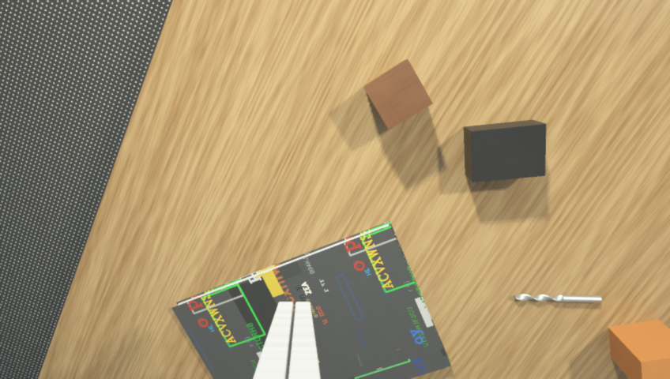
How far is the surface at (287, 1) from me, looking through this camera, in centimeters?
~28.7 centimeters

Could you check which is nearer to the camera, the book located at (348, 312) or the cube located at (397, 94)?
the cube

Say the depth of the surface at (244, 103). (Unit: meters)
~0.308 meters

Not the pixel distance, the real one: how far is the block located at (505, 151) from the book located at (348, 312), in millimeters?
~173 millimeters

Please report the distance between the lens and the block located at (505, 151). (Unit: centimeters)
~27.9 centimeters

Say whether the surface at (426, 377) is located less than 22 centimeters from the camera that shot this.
no

